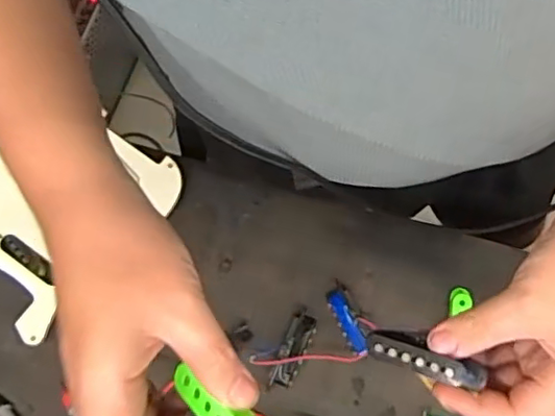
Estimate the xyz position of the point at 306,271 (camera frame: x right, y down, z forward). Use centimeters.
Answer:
(2.8, 6.1, 61.0)

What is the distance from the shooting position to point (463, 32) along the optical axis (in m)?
0.29

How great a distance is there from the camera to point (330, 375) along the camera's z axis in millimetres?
581

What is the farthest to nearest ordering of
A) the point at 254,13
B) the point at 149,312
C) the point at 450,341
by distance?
the point at 450,341 > the point at 149,312 > the point at 254,13

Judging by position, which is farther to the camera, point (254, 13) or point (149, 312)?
point (149, 312)

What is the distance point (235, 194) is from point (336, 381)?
0.21 metres

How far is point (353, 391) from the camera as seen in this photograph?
0.58m

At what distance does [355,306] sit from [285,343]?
7.4 cm

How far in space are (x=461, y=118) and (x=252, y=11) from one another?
13.6 cm

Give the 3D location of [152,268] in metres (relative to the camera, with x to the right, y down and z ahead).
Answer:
(-0.059, 0.029, 0.309)

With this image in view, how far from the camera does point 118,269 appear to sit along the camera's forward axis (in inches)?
12.08

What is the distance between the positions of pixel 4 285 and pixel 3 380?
0.09 metres

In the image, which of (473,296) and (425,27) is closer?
(425,27)

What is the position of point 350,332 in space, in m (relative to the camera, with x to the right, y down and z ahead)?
(0.068, 0.115, 0.585)

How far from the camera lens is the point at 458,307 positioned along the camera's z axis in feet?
1.91

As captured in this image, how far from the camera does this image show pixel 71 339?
0.30m

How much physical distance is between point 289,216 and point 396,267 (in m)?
0.12

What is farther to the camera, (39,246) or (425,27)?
(39,246)

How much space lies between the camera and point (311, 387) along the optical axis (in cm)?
57.7

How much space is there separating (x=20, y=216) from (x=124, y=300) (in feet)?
1.21

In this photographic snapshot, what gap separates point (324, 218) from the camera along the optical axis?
2.073 feet

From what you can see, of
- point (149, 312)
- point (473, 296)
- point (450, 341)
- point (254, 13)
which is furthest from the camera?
point (473, 296)

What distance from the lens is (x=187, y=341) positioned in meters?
0.31
